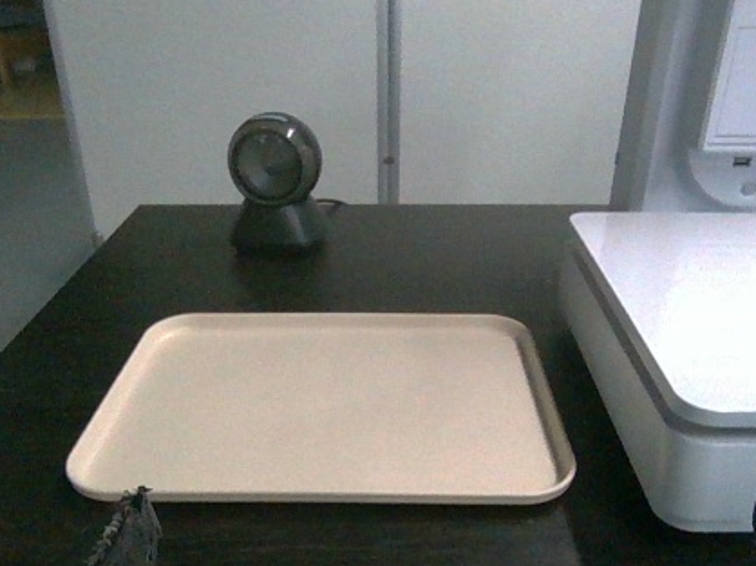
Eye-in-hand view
Q: Given the gripper's current pointing direction, how far ahead of the fingertips is the tray? A rough figure will do. Use a full sentence.
A: The tray lies ahead of the gripper tips, along the gripper axis, by 337 mm.
Q: Is the tray left or right of the robot hand? Use a full sentence.
A: Relative to my fingers, the tray is on my left.
